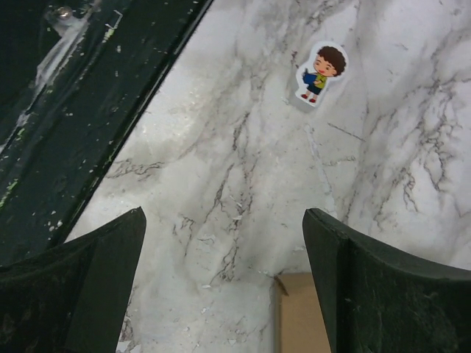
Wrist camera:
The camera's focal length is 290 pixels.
<question>From the camera's own point of view, is the sticker at (326,66) toward its left or right?</question>
<answer>Right</answer>
<question>With columns numbered from the right edge, is the column shift that would bring the sticker at (326,66) to the centre positive or negative?</question>
<answer>Positive</answer>
